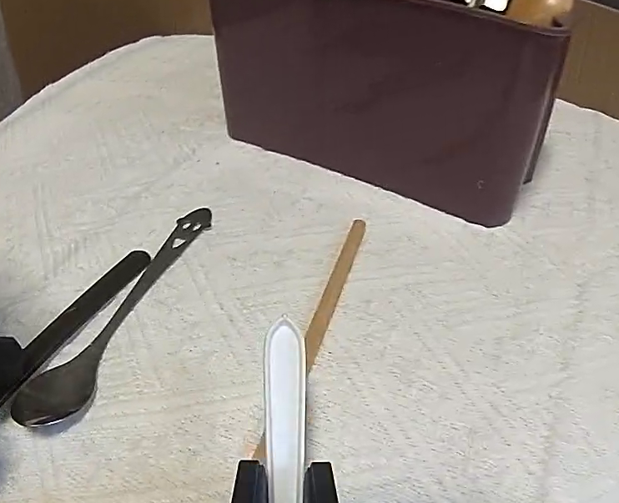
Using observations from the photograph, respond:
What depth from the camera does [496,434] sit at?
157mm

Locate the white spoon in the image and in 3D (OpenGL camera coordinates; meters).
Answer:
(284, 412), at (-0.007, -0.045, -0.139)

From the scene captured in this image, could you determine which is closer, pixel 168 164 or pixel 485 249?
pixel 485 249

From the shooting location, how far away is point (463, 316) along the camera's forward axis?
0.20 m

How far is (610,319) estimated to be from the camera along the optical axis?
0.649 ft

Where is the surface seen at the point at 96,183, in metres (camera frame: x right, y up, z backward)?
(-0.123, 0.043, -0.280)

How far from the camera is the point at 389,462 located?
5.90 inches

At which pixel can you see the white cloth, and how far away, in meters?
(537, 377), 0.175 meters

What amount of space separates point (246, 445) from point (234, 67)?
20.9 centimetres

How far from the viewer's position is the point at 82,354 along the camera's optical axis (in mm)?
183

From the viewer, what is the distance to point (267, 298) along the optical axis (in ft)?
0.68

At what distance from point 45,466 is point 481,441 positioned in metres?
0.15

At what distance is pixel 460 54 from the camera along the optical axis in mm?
201

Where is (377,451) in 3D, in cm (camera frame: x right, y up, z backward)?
(2.2, -6.3, -15.3)

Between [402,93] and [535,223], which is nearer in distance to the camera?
[402,93]

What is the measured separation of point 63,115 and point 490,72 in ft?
1.02

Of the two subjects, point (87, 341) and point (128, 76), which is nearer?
point (87, 341)

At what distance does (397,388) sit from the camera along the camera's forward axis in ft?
0.56

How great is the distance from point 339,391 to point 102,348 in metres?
0.09
